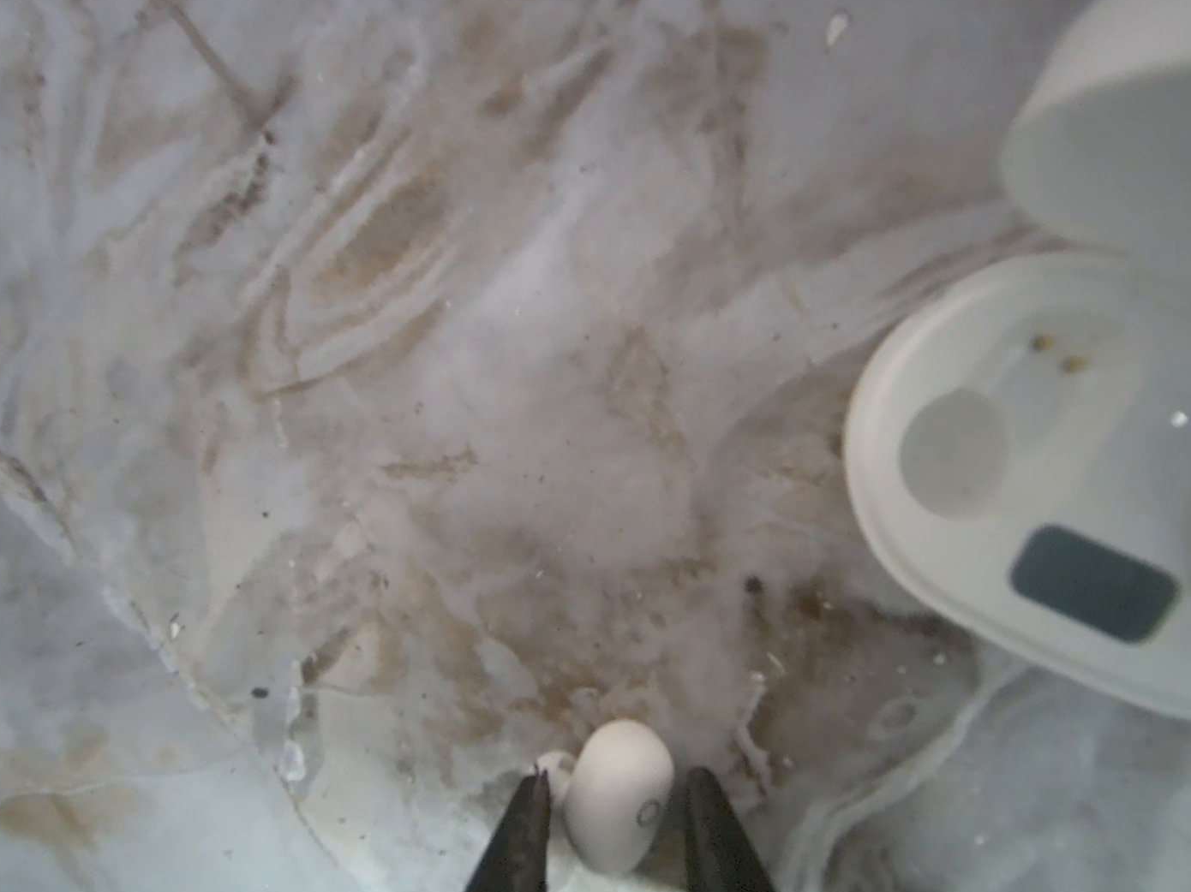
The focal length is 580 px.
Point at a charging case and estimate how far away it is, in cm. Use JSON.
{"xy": [966, 590], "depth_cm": 6.7}
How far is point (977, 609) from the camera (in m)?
0.067
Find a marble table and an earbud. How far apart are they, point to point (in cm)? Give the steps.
Marble table: at (255, 413), depth: about 10.8 cm
Earbud: at (621, 806), depth: about 9.1 cm
Gap across the image: about 9.1 cm
Depth gap = 10.8 - 9.1 = 1.7 cm
Distance = sqrt(gap across the image^2 + depth gap^2) = sqrt(9.1^2 + 1.7^2) = 9.3 cm
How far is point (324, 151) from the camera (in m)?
0.097
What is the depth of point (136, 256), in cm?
10.9
